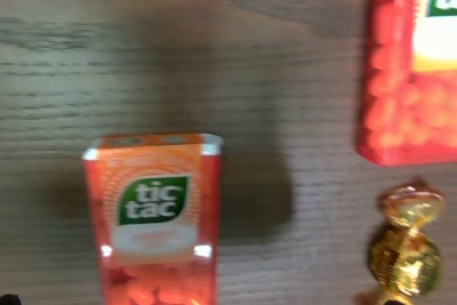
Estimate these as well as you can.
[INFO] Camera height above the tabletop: 11.5 cm
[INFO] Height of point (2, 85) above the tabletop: 0.0 cm
